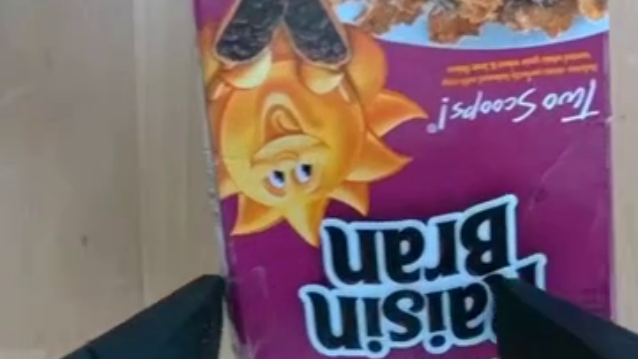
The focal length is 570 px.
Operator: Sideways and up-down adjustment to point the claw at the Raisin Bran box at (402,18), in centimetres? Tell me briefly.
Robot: 0.6 centimeters right and 5.2 centimeters up in the gripper frame.
